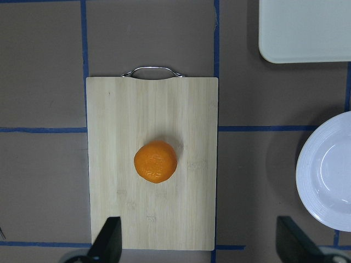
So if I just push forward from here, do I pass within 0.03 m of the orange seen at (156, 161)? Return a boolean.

False

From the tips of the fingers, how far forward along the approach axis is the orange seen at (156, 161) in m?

0.247 m ahead.

